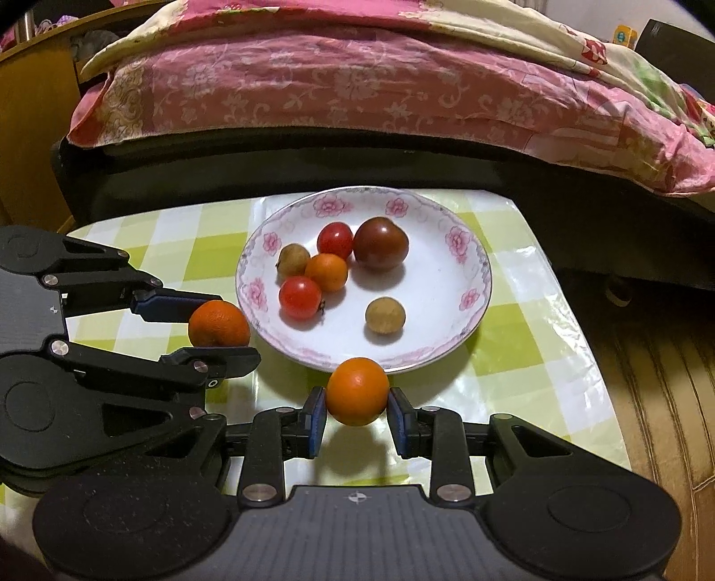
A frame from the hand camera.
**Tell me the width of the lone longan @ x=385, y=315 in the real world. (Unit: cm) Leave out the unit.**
2.6

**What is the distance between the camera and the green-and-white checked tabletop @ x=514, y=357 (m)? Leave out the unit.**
0.216

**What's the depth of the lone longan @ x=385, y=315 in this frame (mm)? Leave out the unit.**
210

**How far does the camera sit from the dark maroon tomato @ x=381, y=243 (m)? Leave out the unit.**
0.233

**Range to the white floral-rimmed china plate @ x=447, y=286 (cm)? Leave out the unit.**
24.3

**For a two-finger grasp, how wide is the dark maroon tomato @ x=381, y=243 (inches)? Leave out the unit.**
1.6

